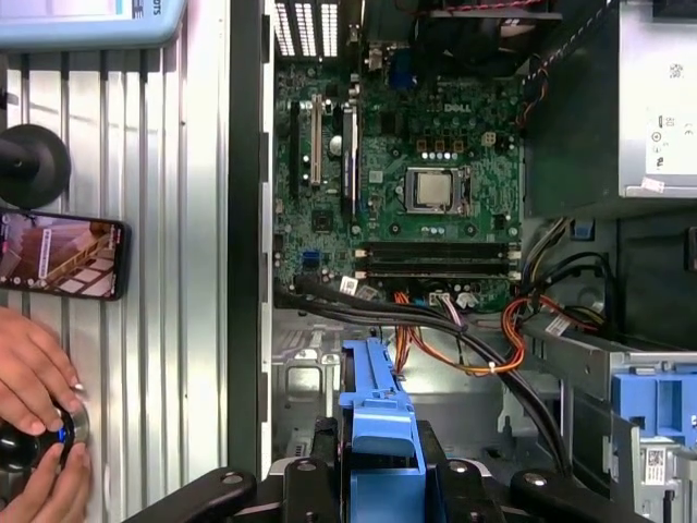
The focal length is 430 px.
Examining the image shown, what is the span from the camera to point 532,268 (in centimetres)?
41.9

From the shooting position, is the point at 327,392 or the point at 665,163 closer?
the point at 665,163

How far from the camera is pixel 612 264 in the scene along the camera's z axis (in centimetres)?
43.7

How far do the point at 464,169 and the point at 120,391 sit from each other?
412 mm

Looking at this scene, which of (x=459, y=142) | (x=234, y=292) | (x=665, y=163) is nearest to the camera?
(x=234, y=292)

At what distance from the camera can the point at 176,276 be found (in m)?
0.435

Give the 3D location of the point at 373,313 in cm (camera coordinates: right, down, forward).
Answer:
(2.0, 3.8, 35.2)

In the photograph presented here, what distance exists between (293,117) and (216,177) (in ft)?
0.325

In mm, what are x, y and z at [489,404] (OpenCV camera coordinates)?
(145, 142, 443)

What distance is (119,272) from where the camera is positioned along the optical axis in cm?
42.0

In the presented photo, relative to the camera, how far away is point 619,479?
0.892 ft

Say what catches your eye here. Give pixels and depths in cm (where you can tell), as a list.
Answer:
- orange cables [510, 365]
- motherboard [414, 185]: 41.6 cm
- phone [60, 256]: 41.9 cm

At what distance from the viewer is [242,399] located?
0.266 m

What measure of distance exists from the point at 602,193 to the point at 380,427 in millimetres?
269

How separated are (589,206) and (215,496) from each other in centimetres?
33.3

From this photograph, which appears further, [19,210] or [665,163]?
[19,210]

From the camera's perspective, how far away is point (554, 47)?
14.55 inches

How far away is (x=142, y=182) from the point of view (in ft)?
1.422
